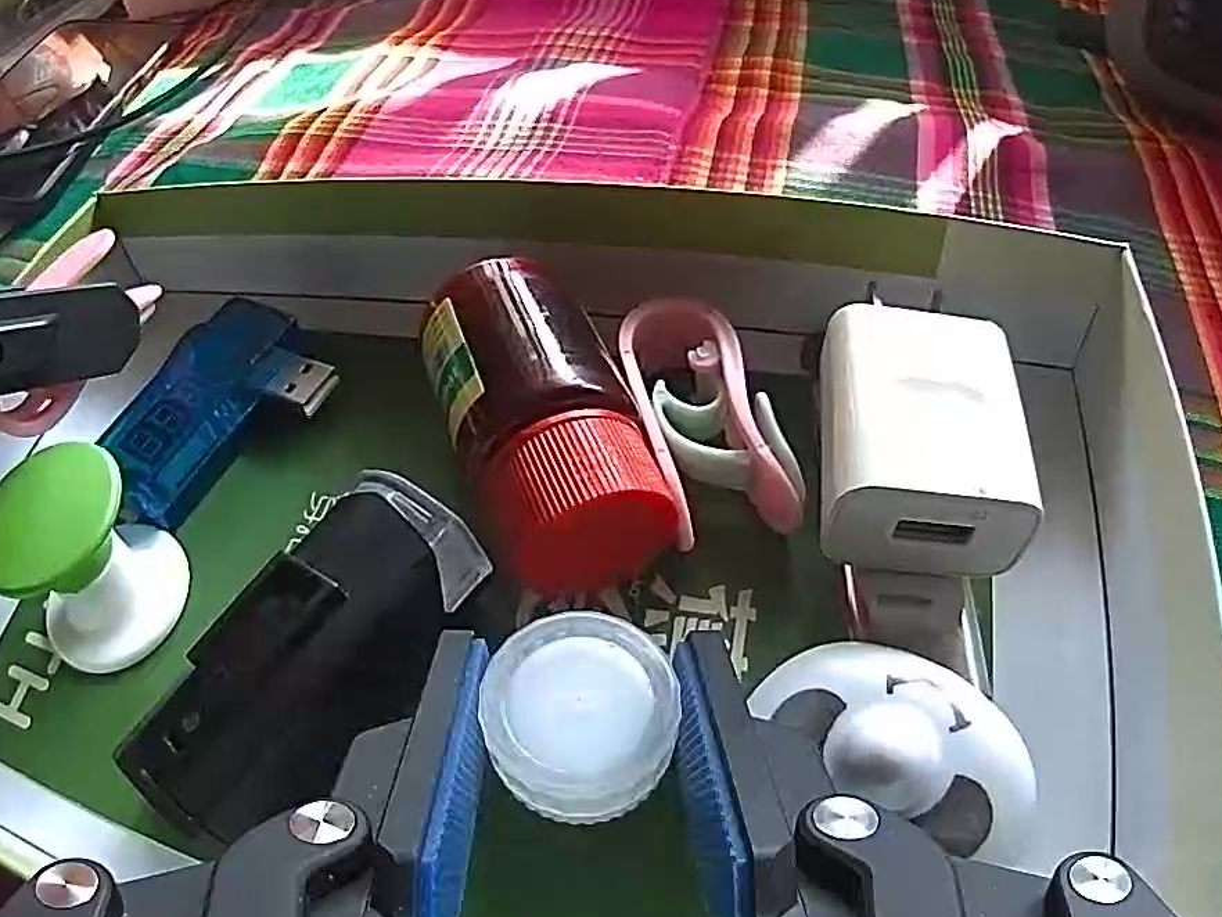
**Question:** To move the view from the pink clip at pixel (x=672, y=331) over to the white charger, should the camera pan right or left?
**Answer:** Right

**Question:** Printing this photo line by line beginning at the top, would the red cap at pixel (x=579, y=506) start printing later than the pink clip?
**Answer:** Yes

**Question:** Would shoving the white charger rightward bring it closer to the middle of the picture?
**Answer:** No

